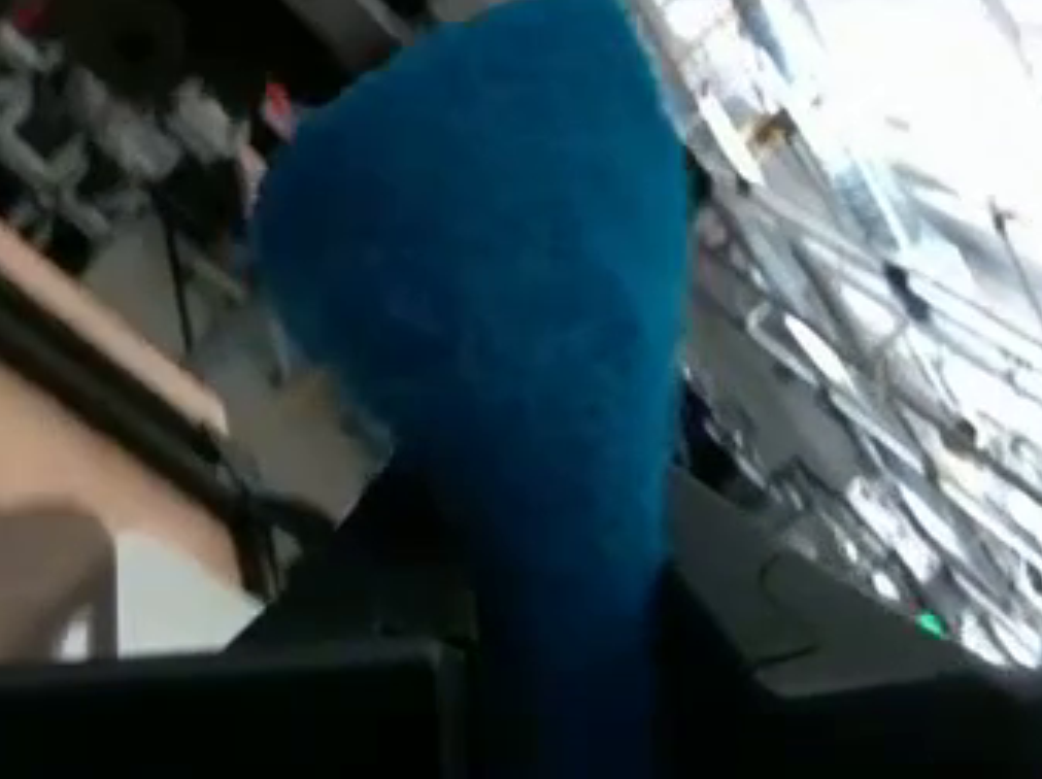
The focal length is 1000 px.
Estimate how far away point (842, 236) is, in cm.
491.5
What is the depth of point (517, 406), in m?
0.076
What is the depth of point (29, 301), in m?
0.638
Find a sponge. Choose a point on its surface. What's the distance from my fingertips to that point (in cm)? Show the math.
Where the fingertips would meet: at (541, 458), depth: about 10.9 cm
Sponge: at (514, 282), depth: about 7.7 cm
Ahead = object depth - fingertip depth = 7.7 - 10.9 = -3.2 cm
Right of the fingertips: about -0.5 cm
Down from the fingertips: about -1.9 cm
Distance = sqrt(ahead^2 + right^2 + down^2) = sqrt((-3.2)^2 + (-0.5)^2 + (-1.9)^2) = 3.8 cm
